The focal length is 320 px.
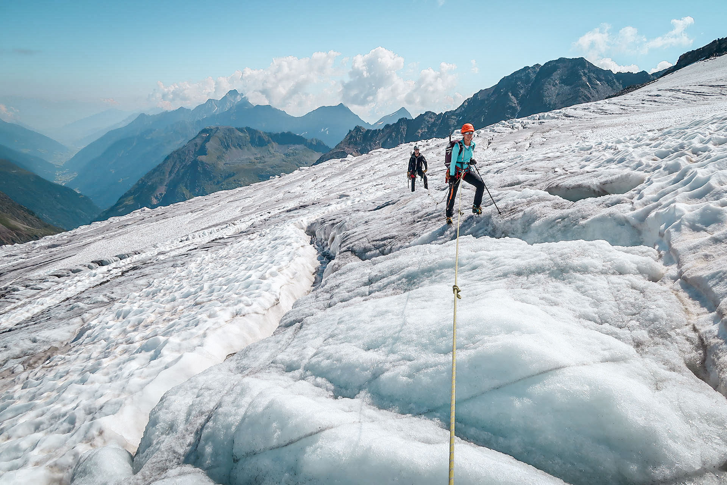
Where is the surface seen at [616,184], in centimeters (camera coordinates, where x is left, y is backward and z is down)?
(-759, -948, -174)

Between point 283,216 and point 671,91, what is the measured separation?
55999 millimetres

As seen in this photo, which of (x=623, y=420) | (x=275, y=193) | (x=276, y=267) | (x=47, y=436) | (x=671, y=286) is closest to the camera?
(x=623, y=420)

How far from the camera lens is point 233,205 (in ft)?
147

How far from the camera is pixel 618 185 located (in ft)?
31.0

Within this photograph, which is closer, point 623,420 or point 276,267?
point 623,420

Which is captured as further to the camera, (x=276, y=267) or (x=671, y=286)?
(x=276, y=267)

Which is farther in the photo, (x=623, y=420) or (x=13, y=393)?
(x=13, y=393)

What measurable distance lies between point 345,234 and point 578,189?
930cm

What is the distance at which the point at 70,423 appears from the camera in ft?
23.6

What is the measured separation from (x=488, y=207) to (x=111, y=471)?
444 inches

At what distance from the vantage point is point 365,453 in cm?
382

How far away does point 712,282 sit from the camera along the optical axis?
15.2 feet

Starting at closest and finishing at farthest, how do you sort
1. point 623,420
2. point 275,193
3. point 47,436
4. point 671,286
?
point 623,420 → point 671,286 → point 47,436 → point 275,193

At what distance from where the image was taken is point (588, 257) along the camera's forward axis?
613 centimetres

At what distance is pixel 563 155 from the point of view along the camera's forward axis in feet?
54.1

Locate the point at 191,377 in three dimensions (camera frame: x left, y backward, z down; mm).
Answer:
(4071, -7465, 3186)

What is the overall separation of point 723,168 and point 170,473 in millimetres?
12393

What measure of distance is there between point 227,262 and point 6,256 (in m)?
44.6

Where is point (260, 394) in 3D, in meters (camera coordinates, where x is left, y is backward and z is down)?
(1.76, -5.38, 2.58)

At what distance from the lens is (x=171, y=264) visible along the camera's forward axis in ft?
67.6

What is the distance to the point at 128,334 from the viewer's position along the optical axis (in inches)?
448

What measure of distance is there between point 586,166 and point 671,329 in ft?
32.8
